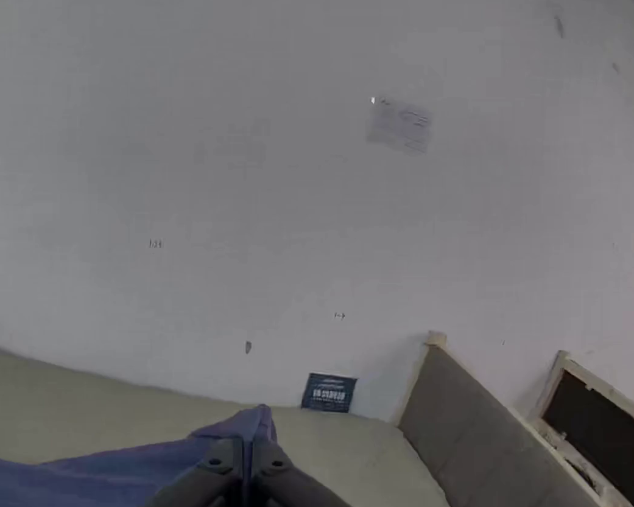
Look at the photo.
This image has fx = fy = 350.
> At what distance from the camera does the point at 223,291 appear in cm? Round it. Leave out the unit.
102
> How far into the scene is the point at 317,110, counting from the camera in cm? Round it. Leave out the unit.
100
> What distance separates the point at 47,459 from the point at 317,110 in cm? Round it. Leave out the unit.
118
> How far away does the point at 379,260 sit from the point where this was shot in cm? Round it. Leave out the unit.
112
> closer one? the point at 368,391 / the point at 47,459
point at 47,459
> How far into the scene is the point at 289,54, counting from the camera in cm? Round it. Leave out the unit.
96
> Let me know the depth of the point at 371,422. (in cm) Round it. Leave out the unit.
109
> Using depth, how far is the point at 371,422 from the point at 379,260 in cm? Round it. Leave out the unit.
55
